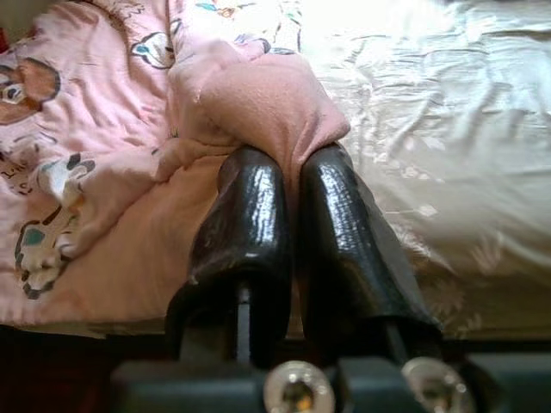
Pixel x=344, y=78 sits deeper in the scene than pixel x=245, y=96, by 0.61 m.
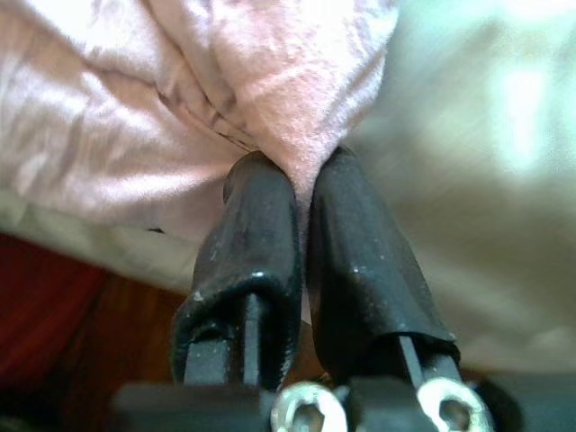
Pixel x=61, y=390 sits deeper in the scene than pixel x=283, y=162, by 0.70 m.
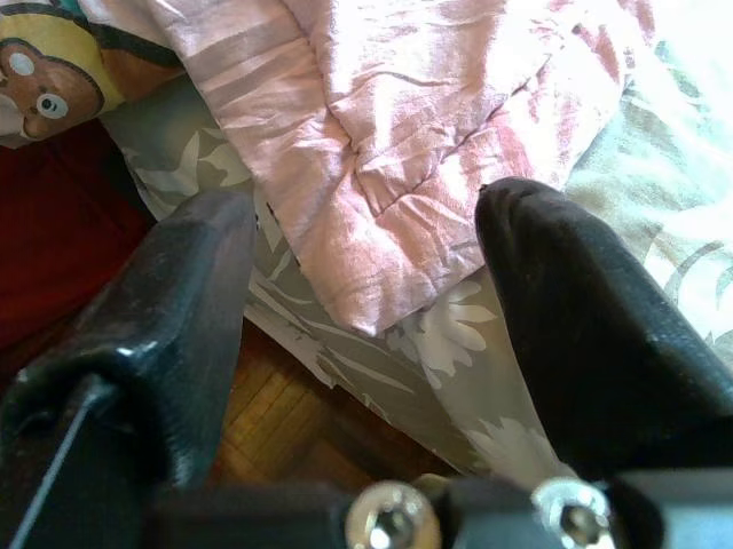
Pixel x=466, y=109 sits deeper in the scene than pixel x=192, y=240, by 0.13 m.
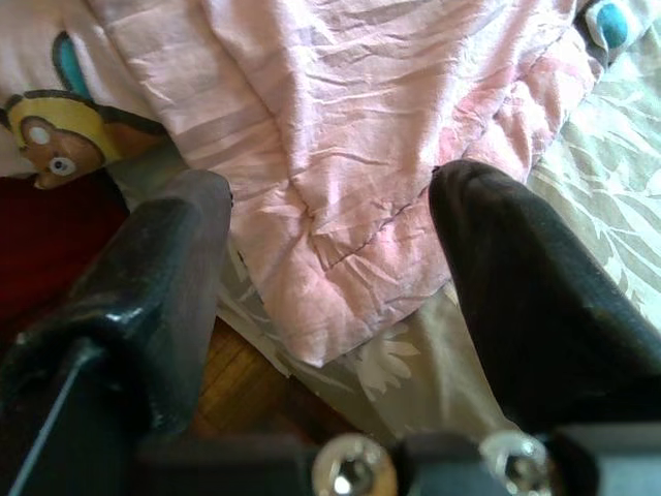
Pixel x=248, y=123 sits deeper in the scene than pixel x=101, y=436, by 0.17 m.
